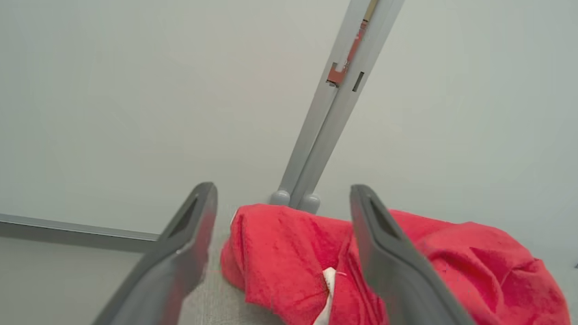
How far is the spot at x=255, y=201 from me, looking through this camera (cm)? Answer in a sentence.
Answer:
The spot at x=255, y=201 sits 68.4 cm from the camera.
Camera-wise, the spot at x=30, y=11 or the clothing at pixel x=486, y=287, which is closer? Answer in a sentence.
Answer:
When the spot at x=30, y=11 and the clothing at pixel x=486, y=287 are compared by distance to the camera, the closer is the clothing at pixel x=486, y=287.
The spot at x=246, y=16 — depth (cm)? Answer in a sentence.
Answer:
The spot at x=246, y=16 lies at roughly 50.3 cm from the camera.
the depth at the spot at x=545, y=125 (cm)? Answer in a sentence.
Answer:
The spot at x=545, y=125 is at a depth of 72.0 cm.
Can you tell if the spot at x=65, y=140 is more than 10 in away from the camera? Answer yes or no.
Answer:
Yes
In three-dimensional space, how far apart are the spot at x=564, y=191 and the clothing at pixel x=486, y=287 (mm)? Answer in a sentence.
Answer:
The direct distance between the spot at x=564, y=191 and the clothing at pixel x=486, y=287 works out to 858 mm.
